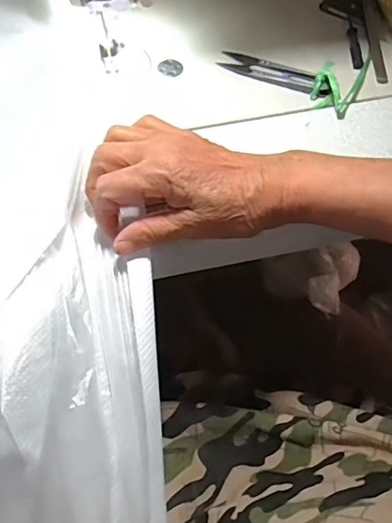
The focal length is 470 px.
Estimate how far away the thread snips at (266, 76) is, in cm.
40.1
